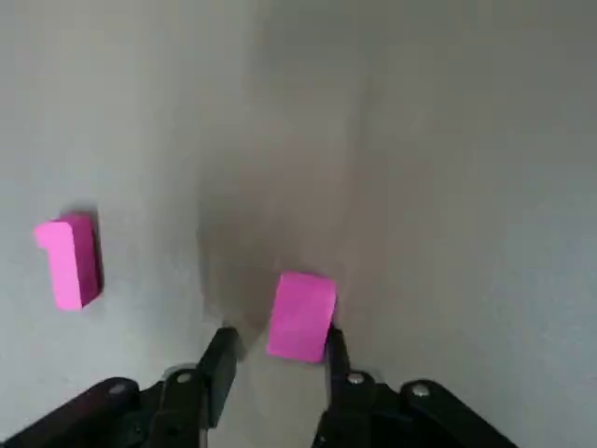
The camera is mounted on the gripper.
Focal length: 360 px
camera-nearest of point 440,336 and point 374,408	point 374,408
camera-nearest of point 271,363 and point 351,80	point 351,80
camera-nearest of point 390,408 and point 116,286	point 390,408
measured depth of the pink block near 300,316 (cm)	14
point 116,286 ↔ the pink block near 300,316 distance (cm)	8
